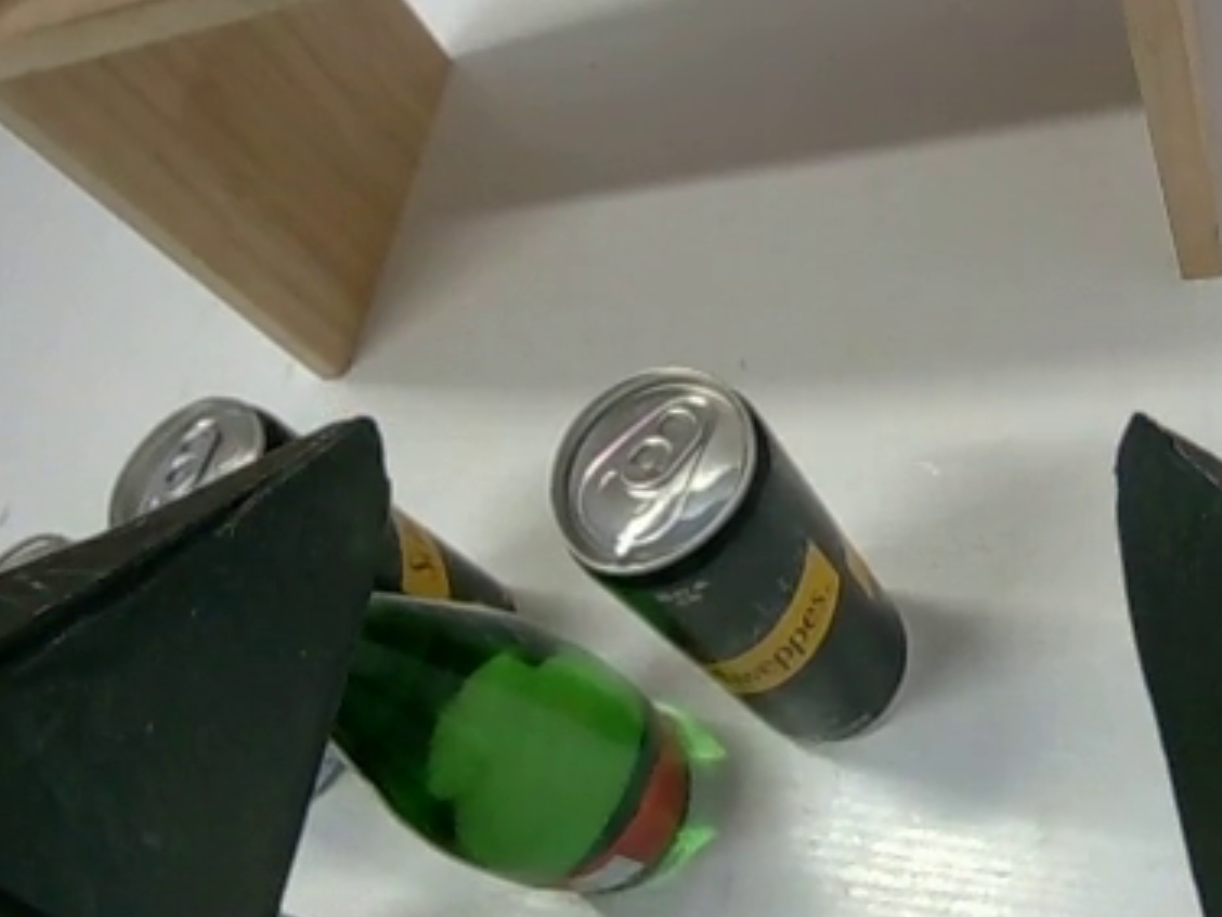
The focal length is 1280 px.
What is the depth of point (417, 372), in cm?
56.7
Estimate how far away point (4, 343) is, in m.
0.701
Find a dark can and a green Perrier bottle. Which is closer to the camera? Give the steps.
Dark can: pixel (687, 508), depth ≈ 29.8 cm
Green Perrier bottle: pixel (515, 752), depth ≈ 33.5 cm
Comparison: 29.8 < 33.5
Closer to the camera: dark can
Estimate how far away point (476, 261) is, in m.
0.593
